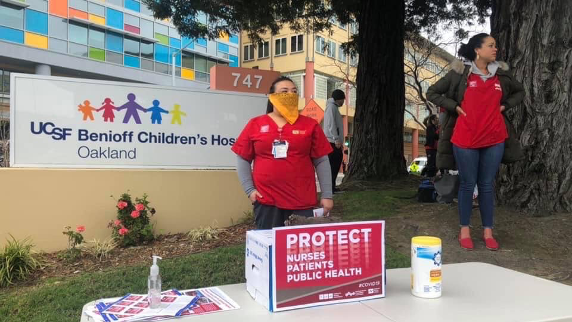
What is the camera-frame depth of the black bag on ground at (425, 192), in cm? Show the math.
Edge pixels: (426, 179), (426, 202)
Actual size across the view ≈ 33.6 cm
Apparent size = 202 - 179 = 23 px
Focal length ≈ 460 px
Depth = focal length · actual size / apparent size = 460 · 33.6 / 23 = 672.0 cm
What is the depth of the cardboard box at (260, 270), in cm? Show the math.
Edge pixels: (268, 230), (267, 310)
Actual size across the view ≈ 31.9 cm
Apparent size = √((268 - 267)² + (310 - 230)²) = 80 px
Depth = focal length · actual size / apparent size = 460 · 31.9 / 80 = 183.4 cm
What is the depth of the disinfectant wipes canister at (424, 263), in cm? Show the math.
Edge pixels: (426, 235), (426, 298)
Actual size across the view ≈ 25.3 cm
Apparent size = 298 - 235 = 63 px
Depth = focal length · actual size / apparent size = 460 · 25.3 / 63 = 184.7 cm
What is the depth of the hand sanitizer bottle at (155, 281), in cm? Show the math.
Edge pixels: (155, 255), (153, 308)
Actual size across the view ≈ 20.0 cm
Apparent size = √((155 - 153)² + (308 - 255)²) = 53 px
Depth = focal length · actual size / apparent size = 460 · 20.0 / 53 = 173.6 cm
